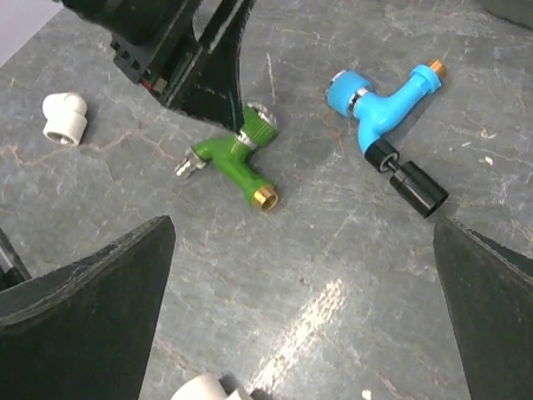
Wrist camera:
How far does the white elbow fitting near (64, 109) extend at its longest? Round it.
Roughly 6 centimeters.

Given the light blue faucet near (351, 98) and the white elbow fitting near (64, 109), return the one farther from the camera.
The white elbow fitting.

